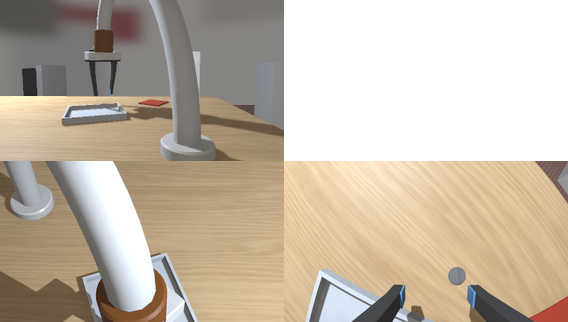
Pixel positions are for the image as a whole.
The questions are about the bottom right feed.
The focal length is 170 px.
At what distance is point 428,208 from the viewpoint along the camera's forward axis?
184mm

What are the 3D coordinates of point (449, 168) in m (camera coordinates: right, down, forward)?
(0.028, -0.085, 0.186)

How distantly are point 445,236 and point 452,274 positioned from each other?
4.2 cm

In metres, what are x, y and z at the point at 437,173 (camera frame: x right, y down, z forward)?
(0.013, -0.078, 0.186)

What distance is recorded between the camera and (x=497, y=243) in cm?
18.5

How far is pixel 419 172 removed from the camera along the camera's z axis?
185 mm

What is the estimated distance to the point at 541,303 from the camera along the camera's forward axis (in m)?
0.184

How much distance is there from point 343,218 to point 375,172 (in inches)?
2.60

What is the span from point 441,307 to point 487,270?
0.066 meters

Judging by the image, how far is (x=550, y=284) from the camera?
185mm

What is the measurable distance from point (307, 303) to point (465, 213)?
227mm

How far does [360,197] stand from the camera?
182 mm

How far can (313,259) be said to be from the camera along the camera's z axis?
7.00 inches

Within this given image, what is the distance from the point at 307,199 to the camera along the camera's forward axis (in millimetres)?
180
